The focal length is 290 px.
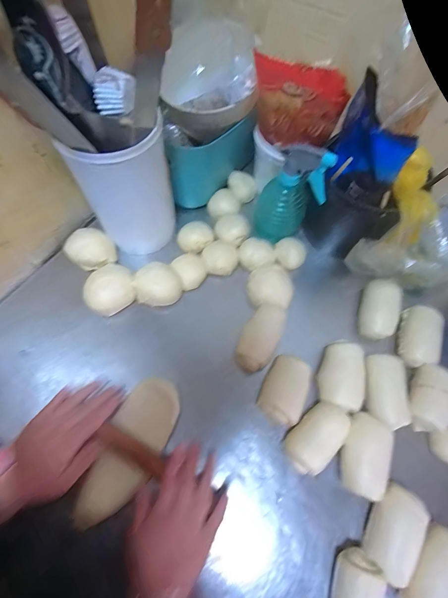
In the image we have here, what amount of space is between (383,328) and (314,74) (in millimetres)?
357

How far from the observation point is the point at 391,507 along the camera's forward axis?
0.37 metres

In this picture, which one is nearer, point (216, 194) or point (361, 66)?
point (361, 66)

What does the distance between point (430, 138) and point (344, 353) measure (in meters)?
0.34

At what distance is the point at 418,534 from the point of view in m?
0.34

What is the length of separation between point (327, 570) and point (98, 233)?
0.56 m

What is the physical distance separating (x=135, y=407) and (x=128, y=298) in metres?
0.16

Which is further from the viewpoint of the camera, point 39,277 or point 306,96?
point 39,277

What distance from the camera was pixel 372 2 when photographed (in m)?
0.35

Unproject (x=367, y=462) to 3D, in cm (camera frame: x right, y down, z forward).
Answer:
(18.6, 21.2, 37.9)

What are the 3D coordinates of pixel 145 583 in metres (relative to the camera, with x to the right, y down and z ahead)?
(-0.078, 0.284, 0.292)

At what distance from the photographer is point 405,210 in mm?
389

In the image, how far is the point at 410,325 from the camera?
0.46 meters

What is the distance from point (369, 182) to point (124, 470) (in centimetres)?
50.5

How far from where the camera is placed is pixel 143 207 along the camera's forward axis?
0.43 m

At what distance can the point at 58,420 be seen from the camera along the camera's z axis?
0.37m

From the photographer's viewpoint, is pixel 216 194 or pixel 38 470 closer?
pixel 38 470

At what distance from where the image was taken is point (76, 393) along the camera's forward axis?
0.39 m

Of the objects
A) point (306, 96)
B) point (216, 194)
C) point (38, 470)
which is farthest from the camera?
point (216, 194)

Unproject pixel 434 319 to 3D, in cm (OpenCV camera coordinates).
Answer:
(32.8, 3.2, 45.5)

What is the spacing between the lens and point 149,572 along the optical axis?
297mm

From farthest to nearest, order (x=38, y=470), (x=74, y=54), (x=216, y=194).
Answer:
(x=216, y=194) → (x=38, y=470) → (x=74, y=54)

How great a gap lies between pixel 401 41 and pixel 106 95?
340mm
